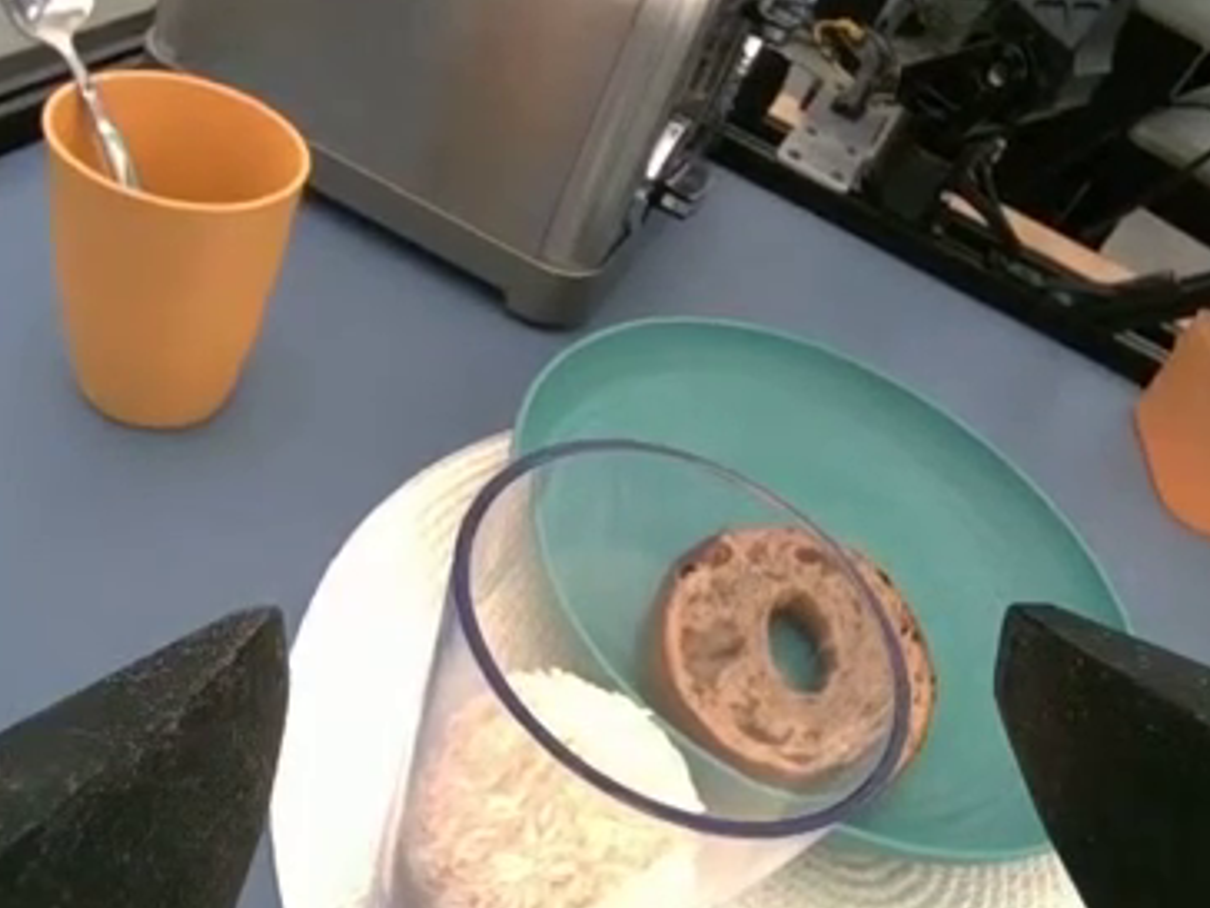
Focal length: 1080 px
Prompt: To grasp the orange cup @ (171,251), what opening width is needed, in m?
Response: My estimate is 0.071 meters.

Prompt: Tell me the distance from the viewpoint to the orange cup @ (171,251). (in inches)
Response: Close to 12.8 inches.

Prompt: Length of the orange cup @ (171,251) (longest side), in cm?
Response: It's 12.0 centimeters long.

